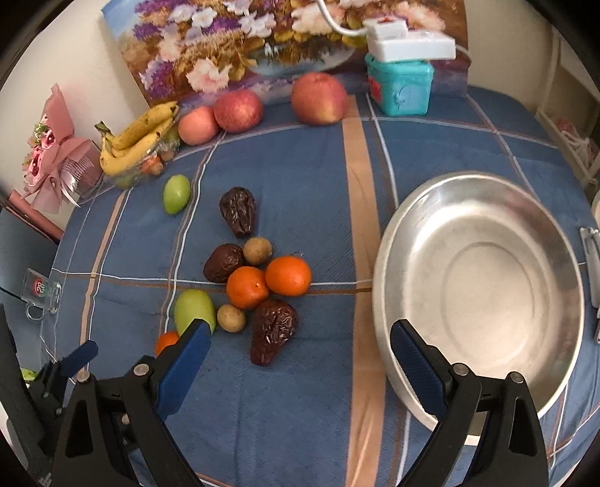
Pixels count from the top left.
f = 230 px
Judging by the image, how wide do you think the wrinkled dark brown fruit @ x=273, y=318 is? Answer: ~3.2 cm.
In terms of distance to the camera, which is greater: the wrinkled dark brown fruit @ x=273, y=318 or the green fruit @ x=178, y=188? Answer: The green fruit.
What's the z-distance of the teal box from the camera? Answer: ~20.9 cm.
